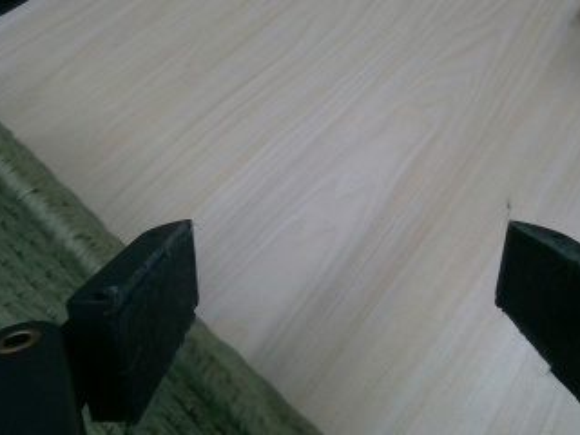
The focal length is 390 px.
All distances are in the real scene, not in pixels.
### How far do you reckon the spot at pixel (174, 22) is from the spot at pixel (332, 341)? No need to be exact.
0.30m

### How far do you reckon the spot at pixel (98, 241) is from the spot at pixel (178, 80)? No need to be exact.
0.23m

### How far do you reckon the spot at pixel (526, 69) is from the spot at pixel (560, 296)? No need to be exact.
0.30m

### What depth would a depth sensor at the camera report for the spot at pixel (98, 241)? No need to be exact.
0.13m

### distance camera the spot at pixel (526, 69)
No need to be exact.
0.31m

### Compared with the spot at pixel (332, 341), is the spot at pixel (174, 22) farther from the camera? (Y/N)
Y

